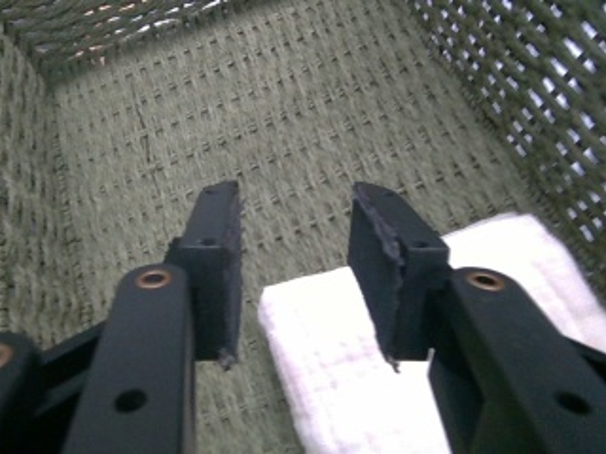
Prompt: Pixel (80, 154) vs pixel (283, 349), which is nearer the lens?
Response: Looks like pixel (283, 349).

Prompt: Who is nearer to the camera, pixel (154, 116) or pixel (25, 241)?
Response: Pixel (25, 241), I think.

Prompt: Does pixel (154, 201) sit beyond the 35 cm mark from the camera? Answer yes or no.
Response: No

